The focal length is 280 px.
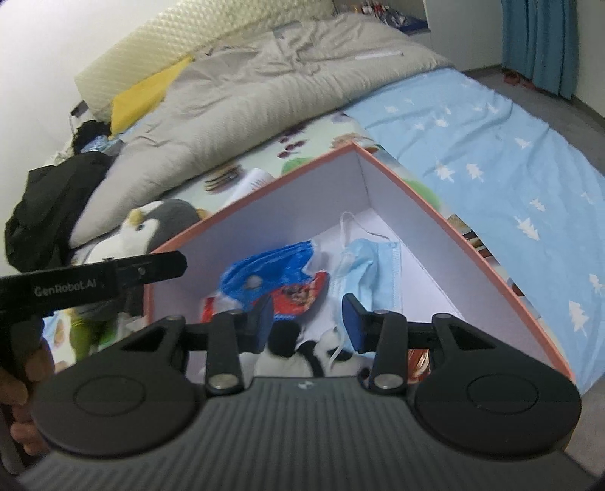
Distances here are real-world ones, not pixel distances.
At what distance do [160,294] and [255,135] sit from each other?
1.370 feet

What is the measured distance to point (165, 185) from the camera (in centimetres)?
59.0

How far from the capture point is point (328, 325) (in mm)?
321

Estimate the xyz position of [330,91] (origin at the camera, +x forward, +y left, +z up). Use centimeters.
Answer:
(60.0, -5.5, 33.1)

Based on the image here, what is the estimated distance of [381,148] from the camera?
0.50 m

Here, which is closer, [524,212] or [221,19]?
[524,212]

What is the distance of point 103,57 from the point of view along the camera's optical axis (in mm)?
1234

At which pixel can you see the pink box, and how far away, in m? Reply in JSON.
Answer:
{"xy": [445, 237], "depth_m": 0.231}

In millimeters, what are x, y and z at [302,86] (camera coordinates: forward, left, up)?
(592, 12, 339)

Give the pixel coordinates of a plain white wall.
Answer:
(34, 56)

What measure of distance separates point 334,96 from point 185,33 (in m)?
1.47

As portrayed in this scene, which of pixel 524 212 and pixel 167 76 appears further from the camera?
pixel 167 76

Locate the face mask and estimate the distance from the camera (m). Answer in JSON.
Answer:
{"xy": [374, 268], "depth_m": 0.322}

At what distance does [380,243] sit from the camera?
365 mm

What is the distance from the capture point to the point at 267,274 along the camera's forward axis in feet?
1.09

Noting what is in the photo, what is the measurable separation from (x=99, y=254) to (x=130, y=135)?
3.093ft

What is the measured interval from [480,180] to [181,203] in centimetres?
48.6

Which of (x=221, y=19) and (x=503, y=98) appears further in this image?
(x=221, y=19)

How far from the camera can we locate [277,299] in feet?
1.07

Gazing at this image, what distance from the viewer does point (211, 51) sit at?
1.46 metres

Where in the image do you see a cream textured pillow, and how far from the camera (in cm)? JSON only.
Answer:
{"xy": [181, 34], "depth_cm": 132.8}

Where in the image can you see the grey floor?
(556, 104)

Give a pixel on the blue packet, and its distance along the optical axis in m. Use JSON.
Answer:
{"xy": [272, 268], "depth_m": 0.335}
